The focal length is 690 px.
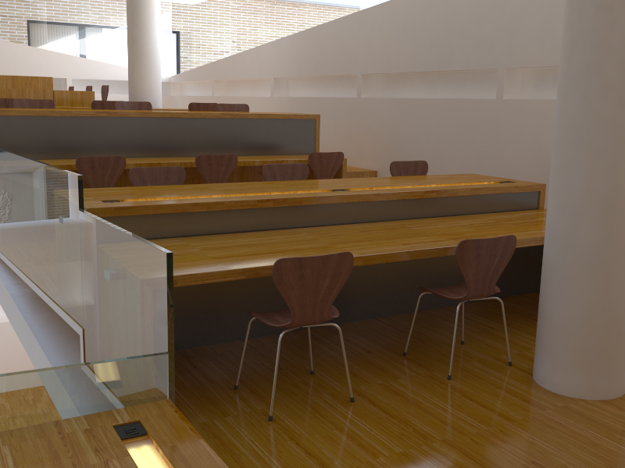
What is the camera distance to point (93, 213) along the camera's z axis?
11.1ft

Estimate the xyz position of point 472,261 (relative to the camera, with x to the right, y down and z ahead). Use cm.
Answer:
(77, 13, 332)

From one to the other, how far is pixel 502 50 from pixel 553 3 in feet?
2.00

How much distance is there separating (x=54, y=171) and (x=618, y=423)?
298 cm

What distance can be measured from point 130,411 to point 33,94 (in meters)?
6.85

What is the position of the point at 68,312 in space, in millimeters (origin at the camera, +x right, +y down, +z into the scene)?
(-1291, 415, 3672)

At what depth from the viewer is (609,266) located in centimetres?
305

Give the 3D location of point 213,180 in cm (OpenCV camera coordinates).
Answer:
(-85, -46, 597)

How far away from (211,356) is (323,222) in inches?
40.6

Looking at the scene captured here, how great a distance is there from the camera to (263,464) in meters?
2.55

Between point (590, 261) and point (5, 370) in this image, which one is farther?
point (5, 370)

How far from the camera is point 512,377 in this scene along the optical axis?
3.42 m

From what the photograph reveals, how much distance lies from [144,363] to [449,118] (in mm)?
4735

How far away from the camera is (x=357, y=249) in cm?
341

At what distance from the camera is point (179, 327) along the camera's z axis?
3.66 meters

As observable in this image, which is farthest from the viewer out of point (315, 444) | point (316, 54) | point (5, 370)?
point (5, 370)

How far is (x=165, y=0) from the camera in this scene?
13321 millimetres

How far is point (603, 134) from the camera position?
296 centimetres

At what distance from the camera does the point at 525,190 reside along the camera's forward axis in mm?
4833

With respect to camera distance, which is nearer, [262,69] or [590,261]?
[590,261]

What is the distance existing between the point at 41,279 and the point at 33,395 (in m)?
1.91

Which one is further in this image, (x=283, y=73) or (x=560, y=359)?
(x=283, y=73)

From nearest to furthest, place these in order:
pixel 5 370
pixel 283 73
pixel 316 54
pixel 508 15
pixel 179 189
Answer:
pixel 179 189
pixel 508 15
pixel 316 54
pixel 283 73
pixel 5 370
